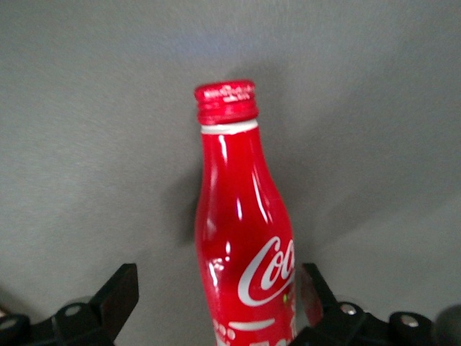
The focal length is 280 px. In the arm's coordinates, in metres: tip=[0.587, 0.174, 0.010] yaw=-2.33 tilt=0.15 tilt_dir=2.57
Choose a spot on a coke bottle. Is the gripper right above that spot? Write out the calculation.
Coke bottle: pixel (243, 234)
Going straight down, the gripper lands at: (216, 268)
Gap right in the picture ~ 0.015 m
Gap up in the picture ~ 0.032 m
Picture right, in the arm's axes = (cos(yaw), sin(yaw)) = (cos(-2.33), sin(-2.33)) = (-0.688, -0.725)
Picture up, in the arm's axes = (-sin(yaw), cos(yaw)) = (0.725, -0.688)
Move = gap right * picture right + gap up * picture up = 0.015 * (-0.688, -0.725) + 0.032 * (0.725, -0.688) = (0.013, -0.033) m
Target = tip + move = (0.587, 0.174) + (0.013, -0.033) = (0.600, 0.141) m
Length of the move = sqrt(0.013**2 + (-0.033)**2) = 0.035 m
Lined up (within 0.02 m)? 0.035 >= 0.02, so no
